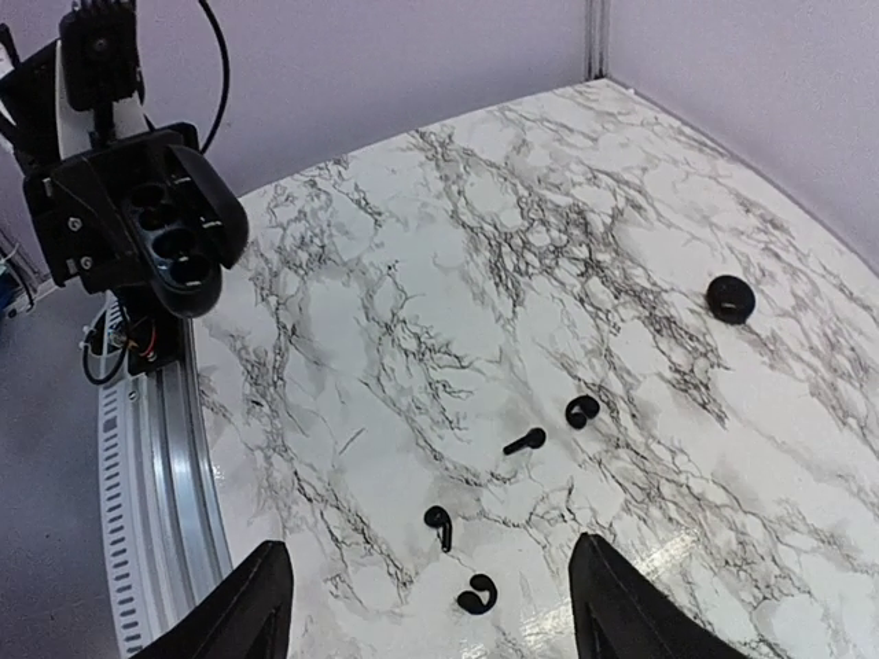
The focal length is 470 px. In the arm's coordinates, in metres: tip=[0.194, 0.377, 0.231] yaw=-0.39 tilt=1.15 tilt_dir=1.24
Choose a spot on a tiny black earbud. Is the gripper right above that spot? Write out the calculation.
Tiny black earbud: at (471, 603)
Going straight down, the gripper lands at: (476, 624)
Offset right in the picture: about -0.002 m
Offset up in the picture: about 0.014 m
Picture right, in the arm's axes = (cos(yaw), sin(yaw)) = (cos(-0.39), sin(-0.39)) = (0.925, -0.380)
Picture up, in the arm's axes = (-sin(yaw), cos(yaw)) = (0.380, 0.925)
Move = offset right * picture right + offset up * picture up = -0.002 * (0.925, -0.380) + 0.014 * (0.380, 0.925) = (0.003, 0.014) m
Goal = tip + move = (0.194, 0.377) + (0.003, 0.014) = (0.197, 0.391) m
Distance to move = sqrt(0.003^2 + 0.014^2) = 0.014 m
Lined up (within 0.02 m)? 0.014 < 0.02, so yes
